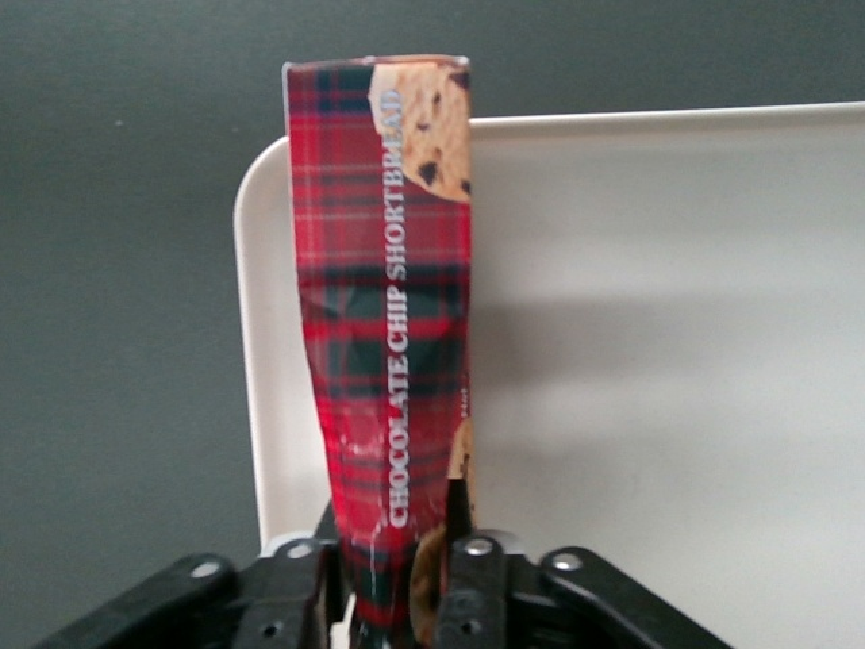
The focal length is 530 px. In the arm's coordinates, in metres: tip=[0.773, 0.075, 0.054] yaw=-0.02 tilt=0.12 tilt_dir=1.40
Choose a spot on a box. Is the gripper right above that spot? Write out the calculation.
Box: pixel (385, 338)
Where the gripper would land: (397, 499)
Gap right in the picture ≈ 0.001 m
Gap up in the picture ≈ 0.054 m
Picture right, in the arm's axes = (cos(yaw), sin(yaw)) = (cos(-0.02), sin(-0.02)) = (1.000, -0.020)
Picture up, in the arm's axes = (-sin(yaw), cos(yaw)) = (0.020, 1.000)
Move = gap right × picture right + gap up × picture up = 0.001 × (1.000, -0.020) + 0.054 × (0.020, 1.000) = (0.002, 0.054) m
Target = tip + move = (0.773, 0.075) + (0.002, 0.054) = (0.775, 0.129) m
Length of the move = √(0.002² + 0.054²) = 0.054 m
Lined up (within 0.02 m)? 0.054 ≥ 0.02, so no
